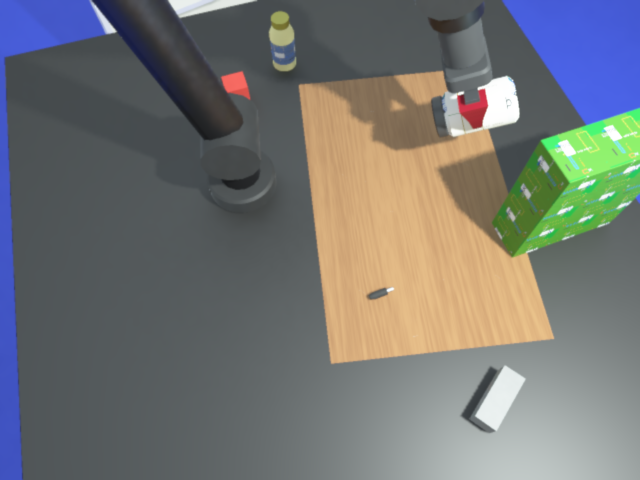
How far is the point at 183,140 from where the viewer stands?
87.1 centimetres

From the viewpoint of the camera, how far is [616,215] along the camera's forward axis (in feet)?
2.50

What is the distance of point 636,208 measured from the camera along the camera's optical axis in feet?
2.61

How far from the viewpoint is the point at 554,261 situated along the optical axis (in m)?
0.76

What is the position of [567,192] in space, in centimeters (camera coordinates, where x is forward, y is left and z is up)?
(60.1, -29.0, 5.6)

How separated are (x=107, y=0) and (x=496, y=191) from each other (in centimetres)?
60.4

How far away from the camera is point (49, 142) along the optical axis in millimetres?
875

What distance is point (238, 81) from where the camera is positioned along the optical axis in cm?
87.8

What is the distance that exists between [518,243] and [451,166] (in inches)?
7.01

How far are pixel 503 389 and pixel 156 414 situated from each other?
0.45m

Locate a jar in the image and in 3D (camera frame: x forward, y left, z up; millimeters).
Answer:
(494,116), at (686, -234, 165)

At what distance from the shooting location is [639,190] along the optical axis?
27.31 inches

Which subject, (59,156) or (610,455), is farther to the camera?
(59,156)

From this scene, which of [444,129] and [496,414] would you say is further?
[444,129]

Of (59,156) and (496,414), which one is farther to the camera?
(59,156)

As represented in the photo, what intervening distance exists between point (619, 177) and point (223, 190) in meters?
0.54

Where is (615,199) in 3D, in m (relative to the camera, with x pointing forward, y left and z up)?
(0.691, -0.399, 0.055)

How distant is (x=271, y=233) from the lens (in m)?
0.79

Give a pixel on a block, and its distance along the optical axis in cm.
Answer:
(497, 399), 64.6 cm
